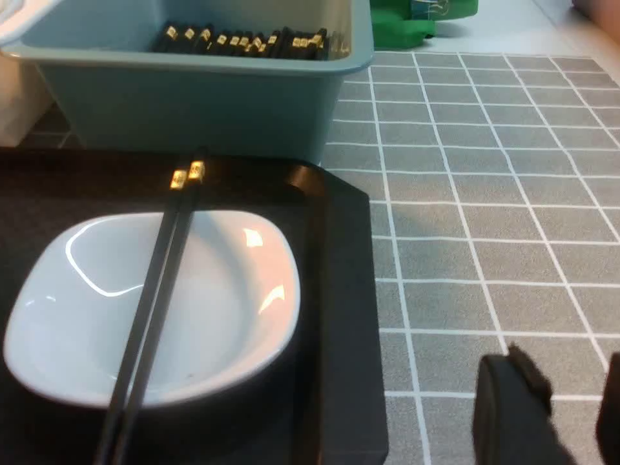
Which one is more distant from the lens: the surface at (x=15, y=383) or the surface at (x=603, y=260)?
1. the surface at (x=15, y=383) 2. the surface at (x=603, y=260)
2
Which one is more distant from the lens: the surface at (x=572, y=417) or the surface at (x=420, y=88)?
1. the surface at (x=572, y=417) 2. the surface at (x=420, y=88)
2
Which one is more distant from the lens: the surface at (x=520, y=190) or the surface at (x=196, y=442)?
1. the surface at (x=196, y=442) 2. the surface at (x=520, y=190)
2
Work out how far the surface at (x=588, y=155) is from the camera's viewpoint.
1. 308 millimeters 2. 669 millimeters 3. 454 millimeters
3
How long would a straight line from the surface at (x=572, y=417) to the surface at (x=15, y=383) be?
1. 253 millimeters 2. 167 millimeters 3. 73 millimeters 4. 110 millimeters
1
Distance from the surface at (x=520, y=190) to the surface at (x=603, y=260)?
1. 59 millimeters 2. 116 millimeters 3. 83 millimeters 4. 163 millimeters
3
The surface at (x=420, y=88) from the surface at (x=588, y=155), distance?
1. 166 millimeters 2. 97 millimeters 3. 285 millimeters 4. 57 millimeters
1
